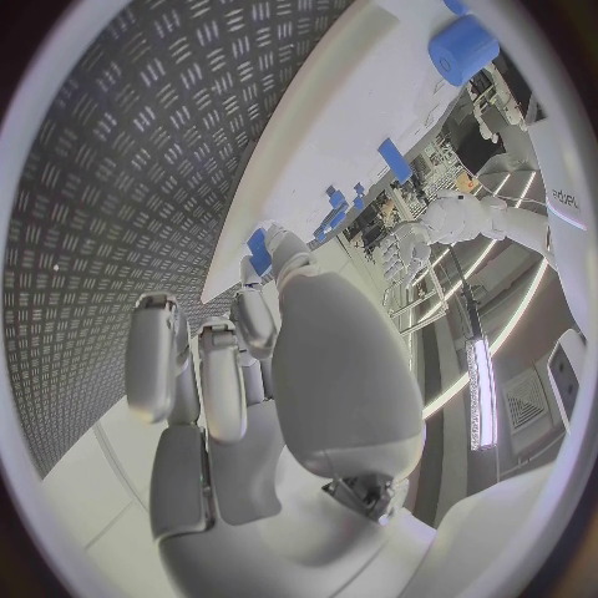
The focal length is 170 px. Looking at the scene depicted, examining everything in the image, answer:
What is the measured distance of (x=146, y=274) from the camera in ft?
0.245

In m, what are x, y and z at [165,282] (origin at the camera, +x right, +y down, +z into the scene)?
(-0.086, -0.009, 0.094)

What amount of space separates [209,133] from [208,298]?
0.151 m

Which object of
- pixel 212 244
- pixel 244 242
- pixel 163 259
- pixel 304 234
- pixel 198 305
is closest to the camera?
pixel 163 259

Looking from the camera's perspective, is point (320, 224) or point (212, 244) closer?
point (212, 244)

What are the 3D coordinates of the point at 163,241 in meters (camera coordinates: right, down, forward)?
(-0.067, -0.024, 0.070)

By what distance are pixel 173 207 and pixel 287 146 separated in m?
0.057

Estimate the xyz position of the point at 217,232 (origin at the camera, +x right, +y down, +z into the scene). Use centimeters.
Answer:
(-5.1, -3.6, 10.2)

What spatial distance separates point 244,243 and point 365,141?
116mm

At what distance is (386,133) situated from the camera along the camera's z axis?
0.360 feet

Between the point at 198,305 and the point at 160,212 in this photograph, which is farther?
the point at 198,305

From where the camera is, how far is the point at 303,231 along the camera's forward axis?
24.7 cm

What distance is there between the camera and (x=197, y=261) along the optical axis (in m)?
0.108

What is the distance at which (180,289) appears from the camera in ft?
0.378

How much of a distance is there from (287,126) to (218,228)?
0.067 m

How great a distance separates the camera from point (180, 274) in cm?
10.2

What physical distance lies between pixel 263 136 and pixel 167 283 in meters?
0.095

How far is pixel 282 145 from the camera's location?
0.214ft

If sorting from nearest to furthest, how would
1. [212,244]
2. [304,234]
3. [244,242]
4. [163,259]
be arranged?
[163,259] < [212,244] < [244,242] < [304,234]

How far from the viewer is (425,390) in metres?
1.929

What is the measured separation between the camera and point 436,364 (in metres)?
1.986

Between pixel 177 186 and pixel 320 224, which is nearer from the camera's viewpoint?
pixel 177 186

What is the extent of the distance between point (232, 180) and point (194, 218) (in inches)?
1.02
